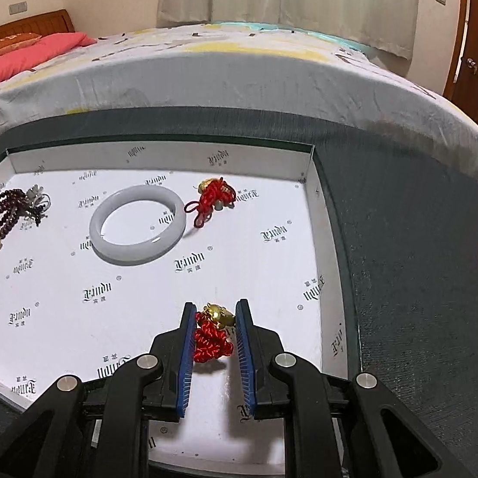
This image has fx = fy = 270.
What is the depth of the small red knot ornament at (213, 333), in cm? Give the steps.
Real span ≈ 2.5 cm
Edges: (213, 358), (215, 304)
Apparent span = √((215 - 213)² + (358 - 304)²) = 54 px
Distance from the camera = focal length · real span / apparent span = 270 · 2.5 / 54 = 12.5 cm
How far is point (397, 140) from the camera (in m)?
0.32
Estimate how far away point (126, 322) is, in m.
0.13
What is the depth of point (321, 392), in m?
0.06
